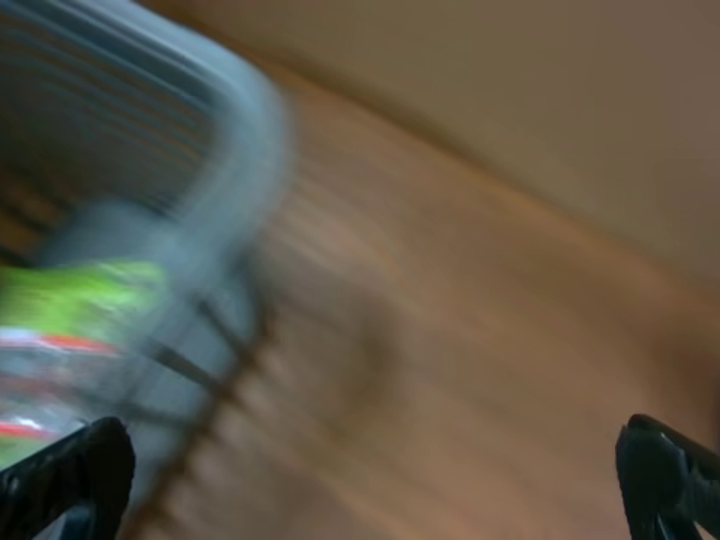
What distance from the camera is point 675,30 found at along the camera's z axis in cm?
33.0

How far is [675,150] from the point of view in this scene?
0.407 metres

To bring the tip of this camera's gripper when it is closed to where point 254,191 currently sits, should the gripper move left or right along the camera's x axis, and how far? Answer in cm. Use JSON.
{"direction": "left", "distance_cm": 5.2}

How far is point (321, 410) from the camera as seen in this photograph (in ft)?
1.516

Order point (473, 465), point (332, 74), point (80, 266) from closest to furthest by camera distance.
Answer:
point (473, 465), point (80, 266), point (332, 74)

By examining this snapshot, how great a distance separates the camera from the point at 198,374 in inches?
15.98

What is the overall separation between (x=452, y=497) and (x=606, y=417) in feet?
0.559

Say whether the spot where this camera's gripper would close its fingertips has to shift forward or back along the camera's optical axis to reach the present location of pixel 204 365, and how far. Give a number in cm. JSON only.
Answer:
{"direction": "forward", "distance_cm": 31.8}

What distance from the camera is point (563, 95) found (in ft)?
1.404

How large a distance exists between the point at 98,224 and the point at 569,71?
1.531 ft

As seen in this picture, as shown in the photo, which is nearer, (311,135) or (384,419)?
(384,419)

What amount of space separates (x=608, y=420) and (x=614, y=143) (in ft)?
0.867

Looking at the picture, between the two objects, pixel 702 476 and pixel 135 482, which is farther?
pixel 135 482

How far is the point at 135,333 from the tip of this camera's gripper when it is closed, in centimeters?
18.6

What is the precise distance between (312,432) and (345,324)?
0.108m

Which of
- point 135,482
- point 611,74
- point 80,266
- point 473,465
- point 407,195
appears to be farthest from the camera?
point 407,195

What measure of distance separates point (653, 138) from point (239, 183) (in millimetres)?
368

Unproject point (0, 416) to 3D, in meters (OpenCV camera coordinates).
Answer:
(-0.311, 0.127, 0.429)

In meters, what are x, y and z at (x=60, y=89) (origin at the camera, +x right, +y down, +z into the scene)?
(-0.221, -0.134, 0.366)

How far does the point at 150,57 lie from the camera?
0.272 meters

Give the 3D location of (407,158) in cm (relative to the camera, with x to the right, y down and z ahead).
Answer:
(5.6, -13.2, 57.4)

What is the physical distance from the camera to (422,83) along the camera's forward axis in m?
0.517

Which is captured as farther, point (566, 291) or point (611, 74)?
point (566, 291)

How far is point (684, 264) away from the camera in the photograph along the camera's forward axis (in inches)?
20.13

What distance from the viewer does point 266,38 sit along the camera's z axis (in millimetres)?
607

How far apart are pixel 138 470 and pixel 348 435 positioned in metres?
0.178

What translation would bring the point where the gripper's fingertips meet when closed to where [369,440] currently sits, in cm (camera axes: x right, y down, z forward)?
(0.6, 12.4, 35.7)
